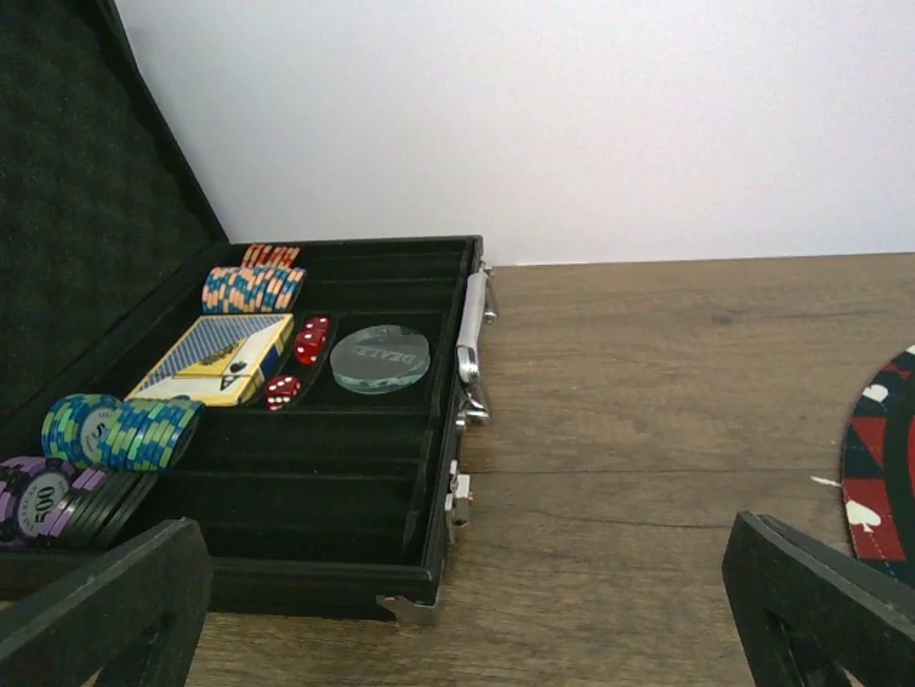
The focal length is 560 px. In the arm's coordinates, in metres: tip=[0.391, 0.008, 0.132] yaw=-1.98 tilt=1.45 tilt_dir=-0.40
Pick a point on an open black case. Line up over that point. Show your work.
Open black case: pixel (415, 558)
Spot straight below the gripper: below the picture
Gap right in the picture ≈ -0.023 m
Gap up in the picture ≈ 0.070 m
Picture right, in the arm's axes = (cos(yaw), sin(yaw)) = (cos(-1.98), sin(-1.98)) = (-0.398, -0.917)
Picture up, in the arm's axes = (-sin(yaw), cos(yaw)) = (0.917, -0.398)
Move = gap right * picture right + gap up * picture up = -0.023 * (-0.398, -0.917) + 0.070 * (0.917, -0.398) = (0.073, -0.007) m
New position = tip + move = (0.391, 0.008) + (0.073, -0.007) = (0.464, 0.001) m
Length of the move = sqrt(0.073^2 + (-0.007)^2) = 0.073 m
Lined up to begin with (within 0.02 m)? 0.073 >= 0.02, so no
